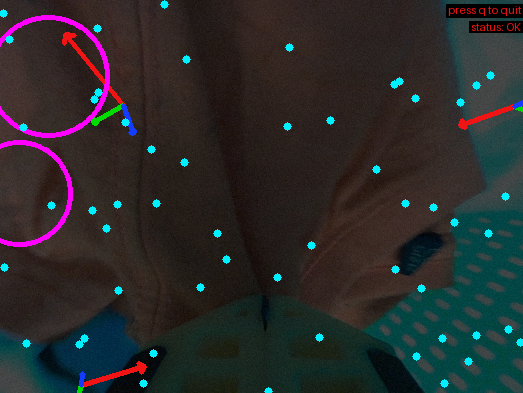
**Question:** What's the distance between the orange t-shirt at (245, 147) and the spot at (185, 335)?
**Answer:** 5.3 centimetres

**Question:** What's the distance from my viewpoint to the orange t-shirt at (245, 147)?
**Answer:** 9.5 centimetres

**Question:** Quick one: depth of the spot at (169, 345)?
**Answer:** 6.4 centimetres

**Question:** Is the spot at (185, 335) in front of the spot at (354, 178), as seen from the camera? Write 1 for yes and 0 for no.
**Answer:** 1

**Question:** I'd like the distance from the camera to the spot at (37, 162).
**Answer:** 9.0 centimetres

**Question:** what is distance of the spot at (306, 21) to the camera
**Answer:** 9.2 centimetres

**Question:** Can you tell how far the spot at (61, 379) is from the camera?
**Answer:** 8.9 centimetres

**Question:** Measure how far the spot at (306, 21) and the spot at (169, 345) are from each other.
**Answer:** 9.2 centimetres

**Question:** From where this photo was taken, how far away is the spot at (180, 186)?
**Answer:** 8.6 centimetres

